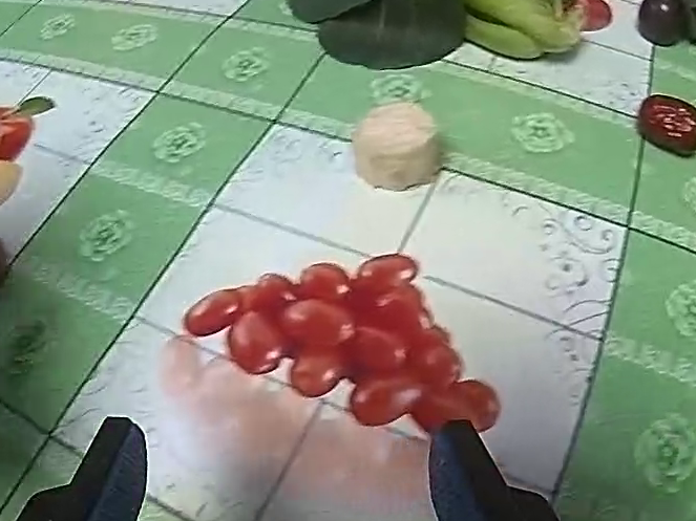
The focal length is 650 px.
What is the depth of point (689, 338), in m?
0.167
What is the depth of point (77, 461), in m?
0.173
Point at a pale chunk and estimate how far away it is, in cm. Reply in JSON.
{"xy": [397, 144], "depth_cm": 20.3}
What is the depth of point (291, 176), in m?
0.226
